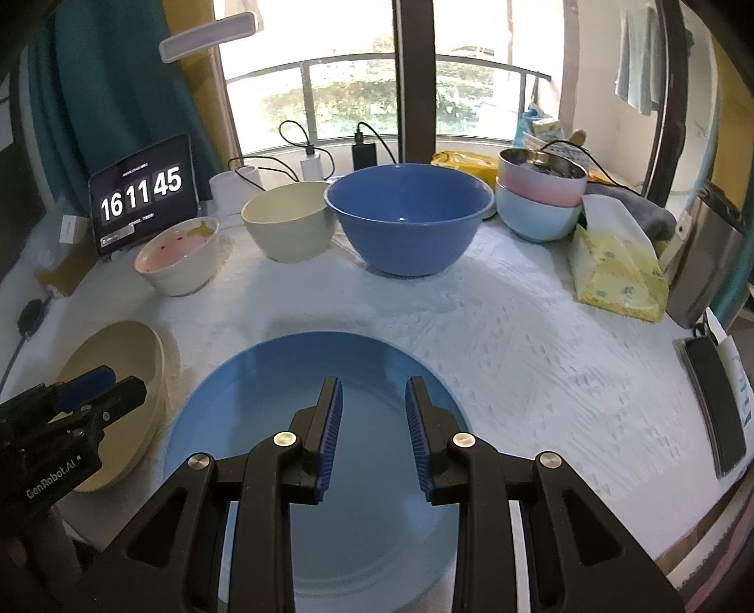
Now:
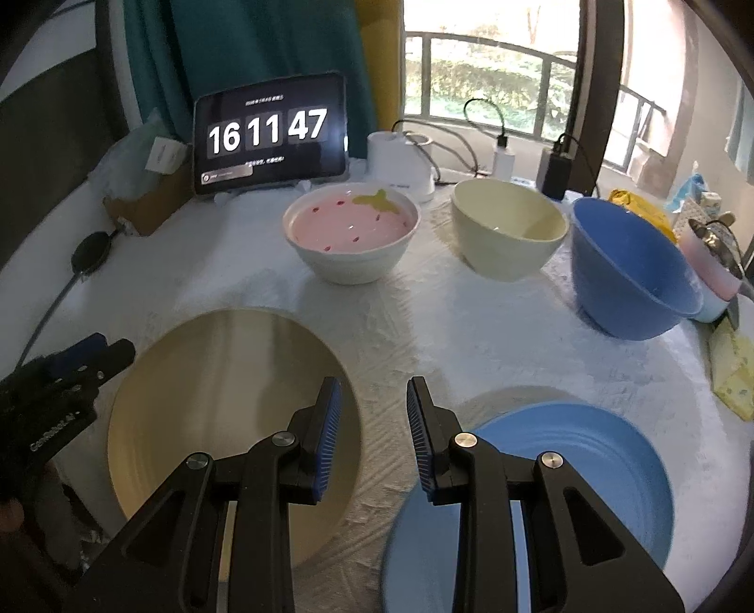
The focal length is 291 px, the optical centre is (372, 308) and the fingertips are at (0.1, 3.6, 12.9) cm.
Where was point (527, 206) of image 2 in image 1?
[310, 196]
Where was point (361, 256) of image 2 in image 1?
[171, 269]
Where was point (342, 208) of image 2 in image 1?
[181, 242]
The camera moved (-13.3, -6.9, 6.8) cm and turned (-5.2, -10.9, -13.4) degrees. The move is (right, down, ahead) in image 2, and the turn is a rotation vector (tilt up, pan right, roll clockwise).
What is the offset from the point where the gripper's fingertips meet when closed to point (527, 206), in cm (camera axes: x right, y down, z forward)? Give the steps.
Same point in image 1: (310, 196)
Lens distortion: too large to triangulate
Depth ≈ 27.0 cm
Right of the camera ≈ 16.8 cm
Down from the camera ≈ -11.1 cm
From the fingertips = (right, down, depth) − fingertips = (16.8, -11.1, 27.0) − (0.1, 3.6, 12.9) = (16.7, -14.7, 14.1) cm
If I closed now, would that point be between the fingertips? no
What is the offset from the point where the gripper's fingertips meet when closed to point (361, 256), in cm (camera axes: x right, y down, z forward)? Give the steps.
Same point in image 1: (171, 269)
Lens distortion: too large to triangulate
Depth ≈ 20.6 cm
Right of the camera = (x − centre x) × depth / focal length = (361 − 372) × 20.6 / 291 = -0.8 cm
Down from the camera = (y − centre y) × depth / focal length = (256 − 308) × 20.6 / 291 = -3.7 cm
From the fingertips = (right, down, depth) − fingertips = (-0.8, -3.7, 20.6) − (0.1, 3.6, 12.9) = (-0.9, -7.3, 7.7) cm
If I closed now, would that point be between the fingertips? no
